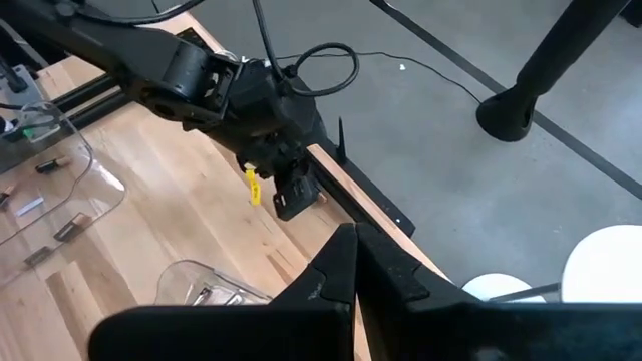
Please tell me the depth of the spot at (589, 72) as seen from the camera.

1.890 m

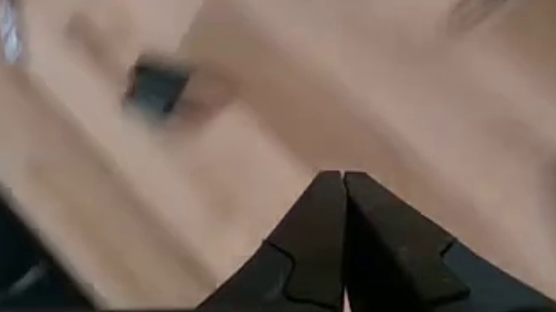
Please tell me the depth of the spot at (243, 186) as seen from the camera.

0.272 m

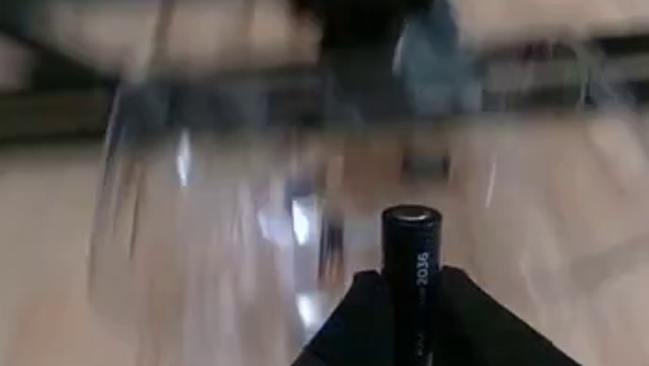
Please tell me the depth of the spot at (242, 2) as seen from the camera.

0.548 m

